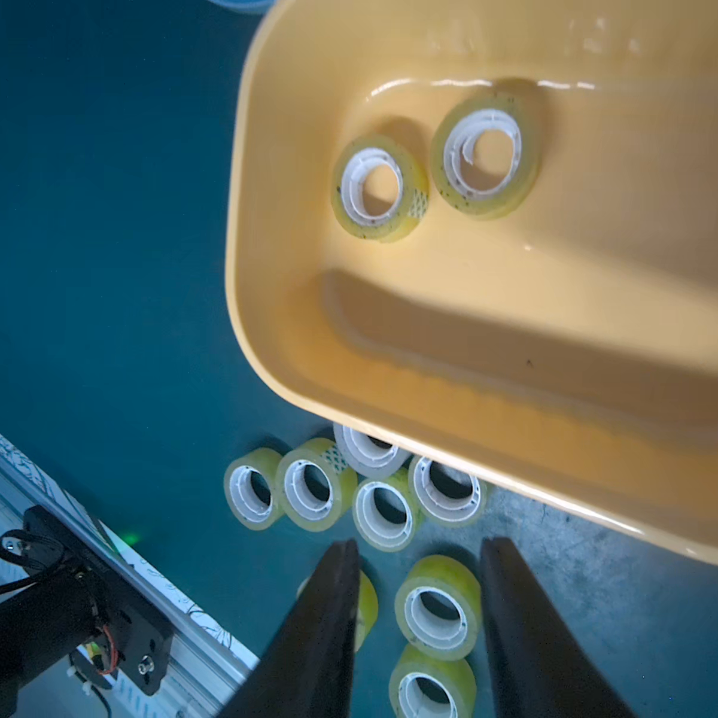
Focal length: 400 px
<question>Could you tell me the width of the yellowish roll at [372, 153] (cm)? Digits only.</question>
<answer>4.9</answer>
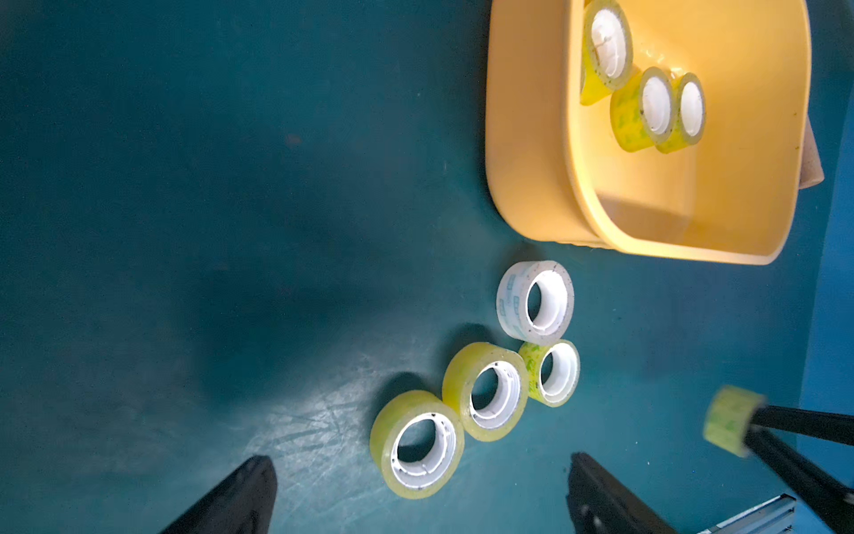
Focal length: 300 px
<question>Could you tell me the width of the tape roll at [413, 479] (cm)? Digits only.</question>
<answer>4.7</answer>
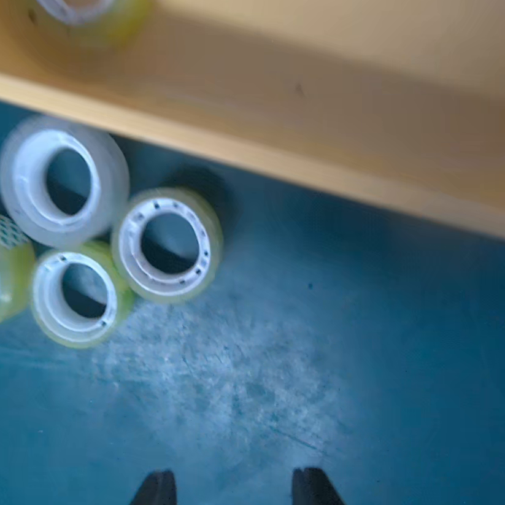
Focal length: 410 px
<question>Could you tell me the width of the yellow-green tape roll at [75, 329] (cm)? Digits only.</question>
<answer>4.0</answer>
